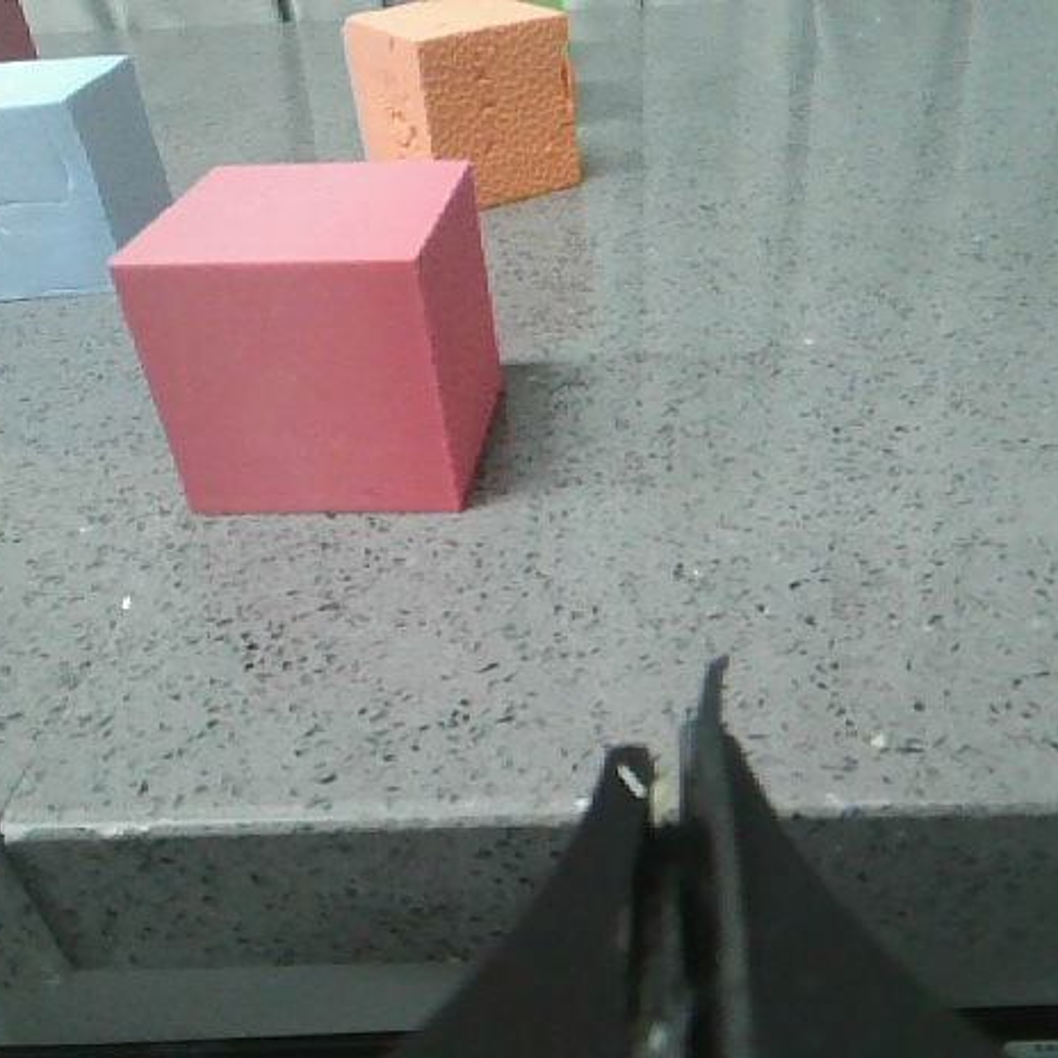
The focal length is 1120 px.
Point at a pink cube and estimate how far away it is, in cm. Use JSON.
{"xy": [308, 313], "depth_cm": 22.6}
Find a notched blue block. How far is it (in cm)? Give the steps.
Pixel: (46, 158)
Endpoints: (42, 60), (53, 292)
Size in pixels = sqrt((53 - 42)^2 + (292 - 60)^2) = 232 px
Real size: about 7.7 cm
Depth = focal length * real size / size in pixels = 1120 * 7.7 / 232 = 37.2 cm
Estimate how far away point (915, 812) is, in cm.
17.9
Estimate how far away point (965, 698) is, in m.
0.197
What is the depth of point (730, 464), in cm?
26.3
